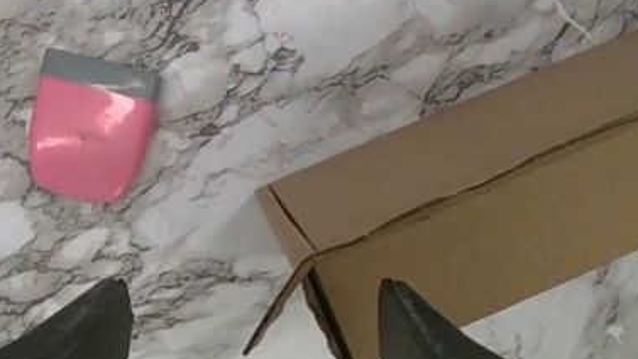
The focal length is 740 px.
When adding a border on one side to centre the pink eraser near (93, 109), which side gets the border, left or right? Answer: left
Say the pink eraser is blown rightward. Does it drift toward the middle or the edge of the image? Answer: the middle
